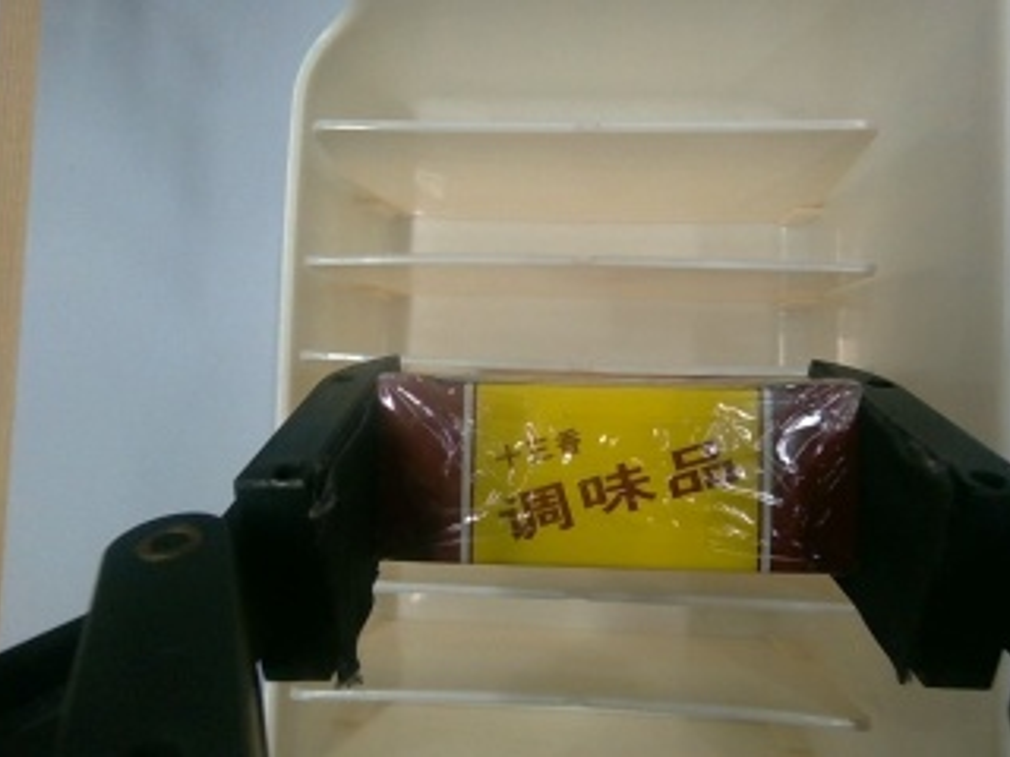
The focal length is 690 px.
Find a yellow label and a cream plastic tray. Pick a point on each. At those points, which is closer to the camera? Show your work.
Yellow label: pixel (613, 465), depth ≈ 7.6 cm
Cream plastic tray: pixel (673, 187), depth ≈ 17.6 cm
Compare the depths: 7.6 < 17.6
Closer to the camera: yellow label
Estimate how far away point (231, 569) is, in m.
0.062
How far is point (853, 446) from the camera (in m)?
0.082
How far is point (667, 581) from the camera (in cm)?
20.3
